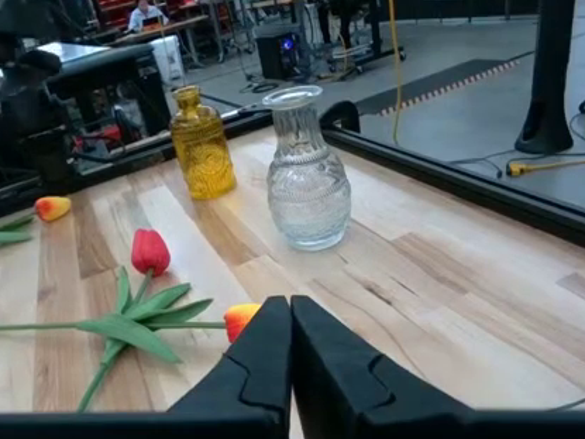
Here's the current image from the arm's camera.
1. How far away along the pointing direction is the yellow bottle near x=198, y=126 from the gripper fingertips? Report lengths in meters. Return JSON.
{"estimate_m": 0.442}
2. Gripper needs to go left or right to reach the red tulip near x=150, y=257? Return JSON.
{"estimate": "left"}
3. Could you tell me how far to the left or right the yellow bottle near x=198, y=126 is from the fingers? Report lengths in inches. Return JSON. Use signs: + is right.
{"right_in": -2.7}
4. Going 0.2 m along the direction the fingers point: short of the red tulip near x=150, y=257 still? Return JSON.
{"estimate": true}
